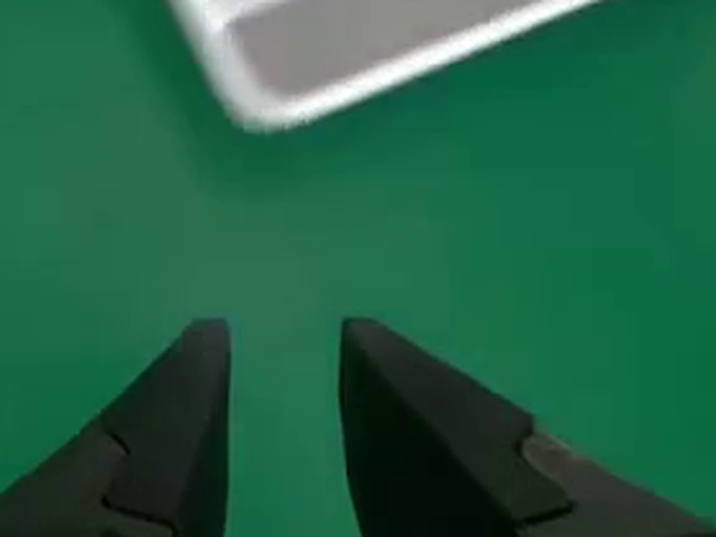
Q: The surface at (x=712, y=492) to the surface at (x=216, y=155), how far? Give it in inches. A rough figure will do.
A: 8
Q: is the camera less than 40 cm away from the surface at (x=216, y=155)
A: yep
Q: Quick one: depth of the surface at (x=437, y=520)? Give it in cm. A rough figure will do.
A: 8
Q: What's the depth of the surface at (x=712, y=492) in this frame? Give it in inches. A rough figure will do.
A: 12
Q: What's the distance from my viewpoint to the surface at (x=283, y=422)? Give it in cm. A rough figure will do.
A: 27
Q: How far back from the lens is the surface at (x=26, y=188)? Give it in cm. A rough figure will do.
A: 25
